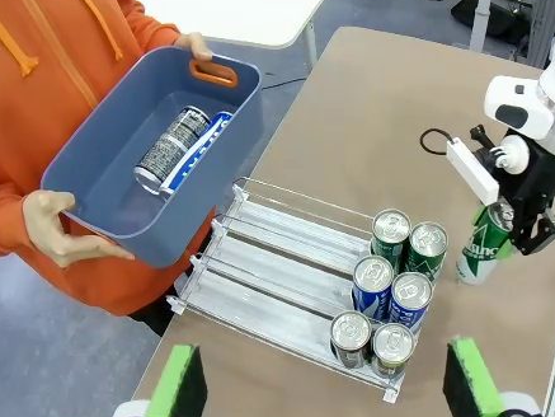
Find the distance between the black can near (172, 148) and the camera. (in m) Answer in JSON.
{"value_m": 0.592}

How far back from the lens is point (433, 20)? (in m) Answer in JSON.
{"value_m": 2.407}

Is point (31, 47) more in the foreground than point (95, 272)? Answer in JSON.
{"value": true}

